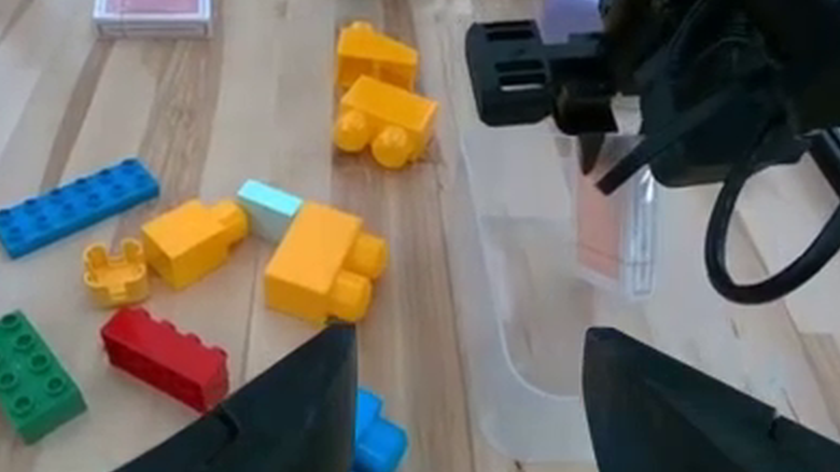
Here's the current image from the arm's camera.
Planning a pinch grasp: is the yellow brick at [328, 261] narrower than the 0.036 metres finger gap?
nope
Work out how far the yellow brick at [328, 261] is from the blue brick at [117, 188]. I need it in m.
0.154 metres
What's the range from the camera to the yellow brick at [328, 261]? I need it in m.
0.405 metres
